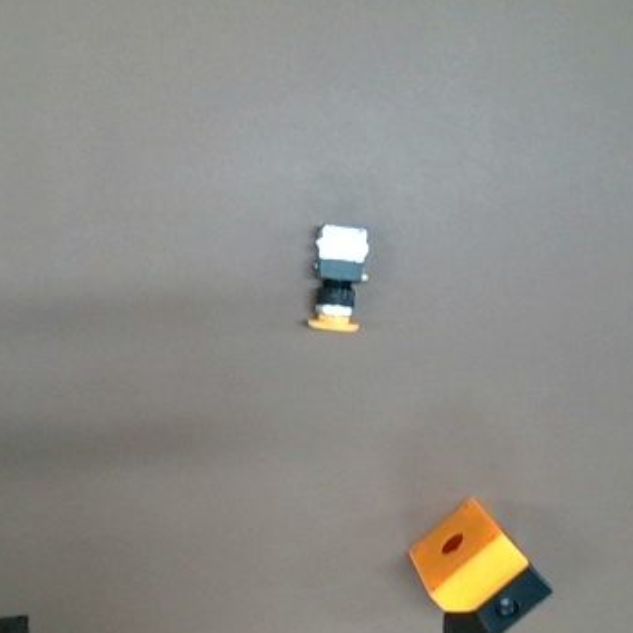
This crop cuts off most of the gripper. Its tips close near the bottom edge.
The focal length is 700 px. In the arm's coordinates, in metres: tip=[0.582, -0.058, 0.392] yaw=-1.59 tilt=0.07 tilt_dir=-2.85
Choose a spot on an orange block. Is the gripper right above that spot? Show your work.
Orange block: pixel (470, 555)
Going straight down, the gripper lands at: (253, 354)
Error right in the picture ≈ 0.160 m
Error up in the picture ≈ -0.146 m
Picture right, in the arm's axes = (cos(yaw), sin(yaw)) = (cos(-1.59), sin(-1.59)) = (-0.019, -1.000)
Picture up, in the arm's axes = (-sin(yaw), cos(yaw)) = (1.000, -0.019)
Move = error right × picture right + error up × picture up = 0.160 × (-0.019, -1.000) + (-0.146) × (1.000, -0.019) = (-0.149, -0.157) m
Target = tip + move = (0.582, -0.058) + (-0.149, -0.157) = (0.433, -0.215) m
Distance to move = √((-0.149)² + (-0.157)²) = 0.216 m
Lined up (within 0.02 m)? 0.216 ≥ 0.02, so no
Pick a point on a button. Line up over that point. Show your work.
Button: pixel (334, 280)
Going straight down, the gripper lands at: (253, 354)
Error right in the picture ≈ 0.061 m
Error up in the picture ≈ 0.058 m
Picture right, in the arm's axes = (cos(yaw), sin(yaw)) = (cos(-1.59), sin(-1.59)) = (-0.019, -1.000)
Picture up, in the arm's axes = (-sin(yaw), cos(yaw)) = (1.000, -0.019)
Move = error right × picture right + error up × picture up = 0.061 × (-0.019, -1.000) + 0.058 × (1.000, -0.019) = (0.057, -0.062) m
Target = tip + move = (0.582, -0.058) + (0.057, -0.062) = (0.639, -0.120) m
Distance to move = √(0.057² + (-0.062)²) = 0.084 m
Lined up already (within 0.02 m)? 0.084 ≥ 0.02, so no
